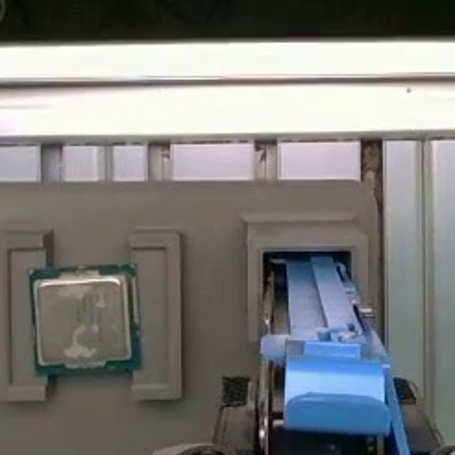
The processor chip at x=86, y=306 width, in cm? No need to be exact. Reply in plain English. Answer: Around 4 cm, I'd say.
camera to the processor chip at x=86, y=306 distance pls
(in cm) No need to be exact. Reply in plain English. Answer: Approximately 25 cm.
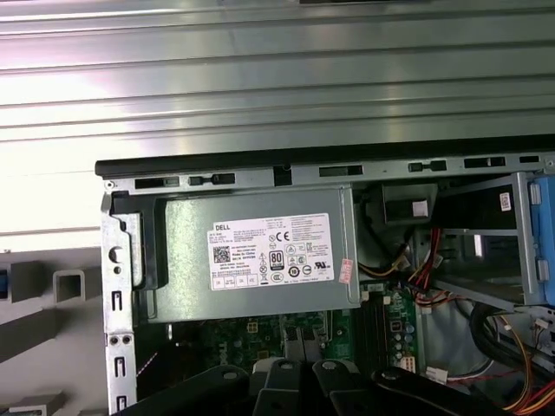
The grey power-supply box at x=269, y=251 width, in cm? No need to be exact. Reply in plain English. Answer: Around 8 cm, I'd say.
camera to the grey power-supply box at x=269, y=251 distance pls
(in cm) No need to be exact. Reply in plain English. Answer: Approximately 22 cm.
